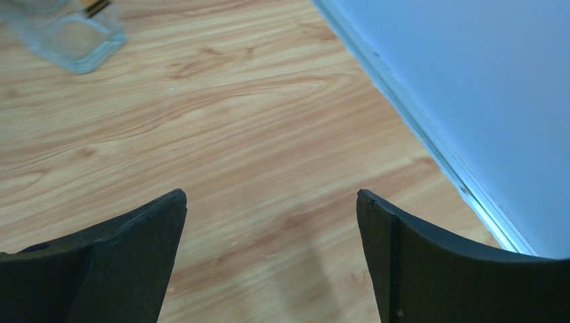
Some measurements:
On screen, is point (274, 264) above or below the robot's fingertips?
Point (274, 264) appears below the robot's fingertips in the photo.
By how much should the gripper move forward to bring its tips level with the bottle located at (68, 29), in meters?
The bottle located at (68, 29): 0.125 meters.
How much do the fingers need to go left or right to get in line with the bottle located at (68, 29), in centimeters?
For the bottle located at (68, 29): 15.1 centimeters to the left.
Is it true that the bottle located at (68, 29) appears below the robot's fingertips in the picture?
No.
